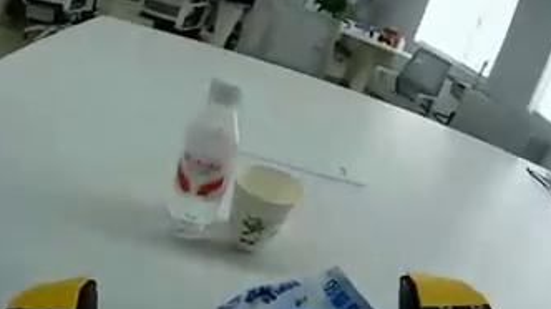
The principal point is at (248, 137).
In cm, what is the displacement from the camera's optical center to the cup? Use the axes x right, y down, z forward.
(2.0, 6.9, 36.1)
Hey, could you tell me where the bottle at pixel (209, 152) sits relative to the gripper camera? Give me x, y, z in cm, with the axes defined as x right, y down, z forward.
(-3.4, 2.2, 30.9)
